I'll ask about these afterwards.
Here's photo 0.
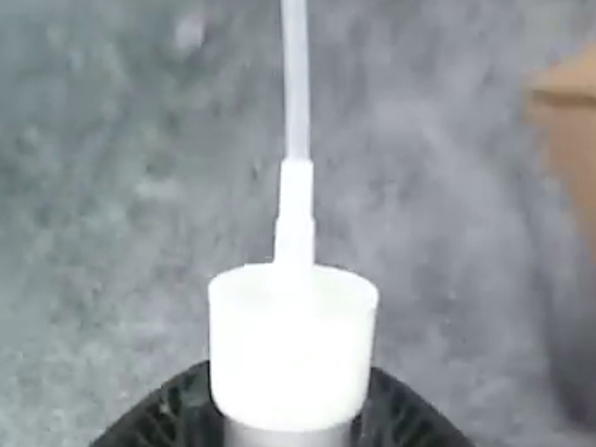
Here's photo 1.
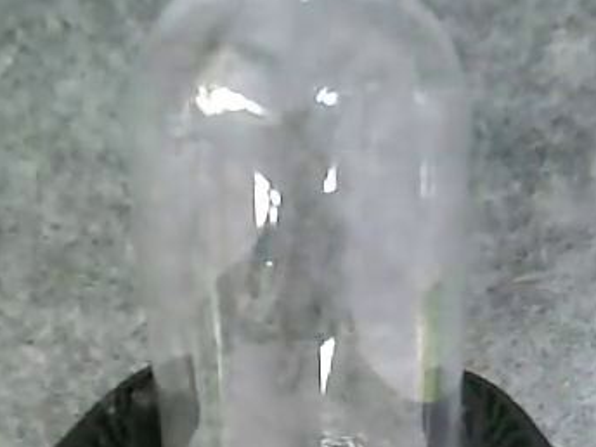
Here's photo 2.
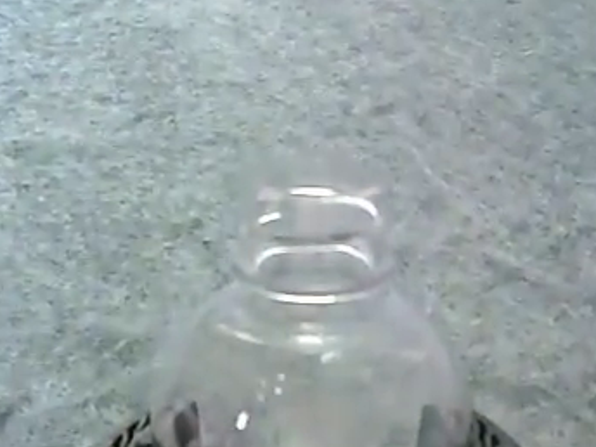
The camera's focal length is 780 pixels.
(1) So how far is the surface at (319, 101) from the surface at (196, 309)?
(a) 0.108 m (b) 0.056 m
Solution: a
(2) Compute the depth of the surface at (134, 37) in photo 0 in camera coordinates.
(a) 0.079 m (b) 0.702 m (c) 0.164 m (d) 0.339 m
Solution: c
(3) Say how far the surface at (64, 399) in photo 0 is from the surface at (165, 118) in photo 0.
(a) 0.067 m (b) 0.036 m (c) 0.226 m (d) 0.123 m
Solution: a
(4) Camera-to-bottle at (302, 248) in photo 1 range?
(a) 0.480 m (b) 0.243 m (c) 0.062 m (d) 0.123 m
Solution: d
